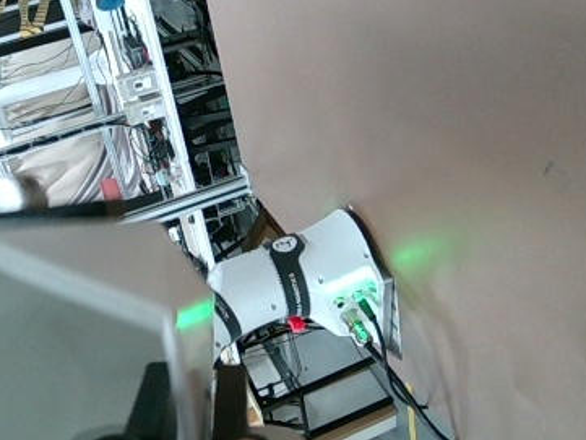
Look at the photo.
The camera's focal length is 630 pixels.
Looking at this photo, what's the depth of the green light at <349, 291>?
39 in.
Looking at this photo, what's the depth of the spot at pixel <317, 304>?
40 in.
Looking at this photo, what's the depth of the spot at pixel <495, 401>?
31 in.
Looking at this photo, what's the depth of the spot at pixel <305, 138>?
44 in.
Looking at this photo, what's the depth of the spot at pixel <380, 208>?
36 in.
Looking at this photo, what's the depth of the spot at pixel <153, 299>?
6 in.
